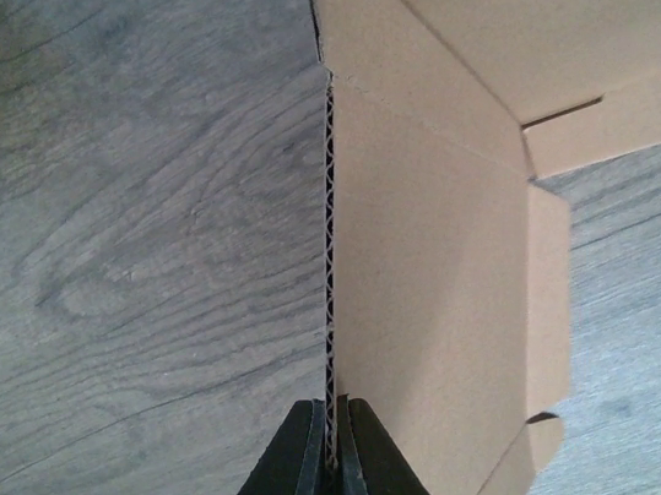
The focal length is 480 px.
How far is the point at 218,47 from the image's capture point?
0.30 m

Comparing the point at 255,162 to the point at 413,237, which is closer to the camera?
the point at 413,237

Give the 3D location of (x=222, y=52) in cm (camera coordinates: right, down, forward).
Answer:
(-6.7, -12.2, 29.9)

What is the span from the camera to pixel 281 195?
0.29 m

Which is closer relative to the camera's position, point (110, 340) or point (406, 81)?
point (406, 81)

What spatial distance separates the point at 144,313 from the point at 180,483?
11.7cm

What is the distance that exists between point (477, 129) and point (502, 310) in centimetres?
8.1

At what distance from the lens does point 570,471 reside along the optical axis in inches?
10.52

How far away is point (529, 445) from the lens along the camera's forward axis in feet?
0.82

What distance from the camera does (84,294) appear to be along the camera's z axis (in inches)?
12.84

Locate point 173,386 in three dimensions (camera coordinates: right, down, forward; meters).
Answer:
(-0.104, 0.092, 0.315)

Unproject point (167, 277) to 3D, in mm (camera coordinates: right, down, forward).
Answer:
(-107, 20, 313)

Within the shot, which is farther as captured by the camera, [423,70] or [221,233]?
[221,233]

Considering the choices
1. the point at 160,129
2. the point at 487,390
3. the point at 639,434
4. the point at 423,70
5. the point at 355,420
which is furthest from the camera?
the point at 160,129

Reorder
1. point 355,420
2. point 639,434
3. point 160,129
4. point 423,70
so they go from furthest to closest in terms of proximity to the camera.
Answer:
point 160,129, point 639,434, point 423,70, point 355,420

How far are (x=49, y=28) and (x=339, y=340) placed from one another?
1.112 ft

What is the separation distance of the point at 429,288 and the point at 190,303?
20.3cm

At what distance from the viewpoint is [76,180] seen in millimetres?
324

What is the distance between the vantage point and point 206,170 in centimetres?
30.4

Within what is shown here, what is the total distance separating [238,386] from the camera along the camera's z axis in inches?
12.04

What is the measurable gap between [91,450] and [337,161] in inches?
12.73

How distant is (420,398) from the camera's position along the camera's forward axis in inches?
5.59

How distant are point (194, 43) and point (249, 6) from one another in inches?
1.64
